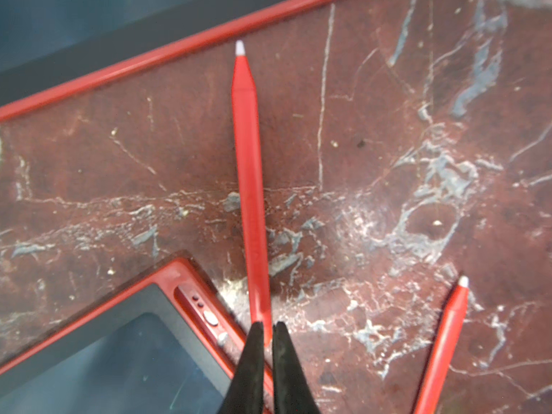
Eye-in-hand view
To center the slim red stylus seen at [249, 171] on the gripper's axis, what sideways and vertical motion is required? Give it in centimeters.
0.8 centimeters left, then 5.5 centimeters up
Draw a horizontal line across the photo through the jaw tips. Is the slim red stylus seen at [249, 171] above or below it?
above
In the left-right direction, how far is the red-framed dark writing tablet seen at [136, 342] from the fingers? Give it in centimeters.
6.1 centimeters left
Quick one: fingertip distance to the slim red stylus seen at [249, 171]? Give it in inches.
2.4 inches
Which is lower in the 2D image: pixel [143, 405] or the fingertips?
pixel [143, 405]
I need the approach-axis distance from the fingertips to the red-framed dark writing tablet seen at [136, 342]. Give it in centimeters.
0.9 centimeters
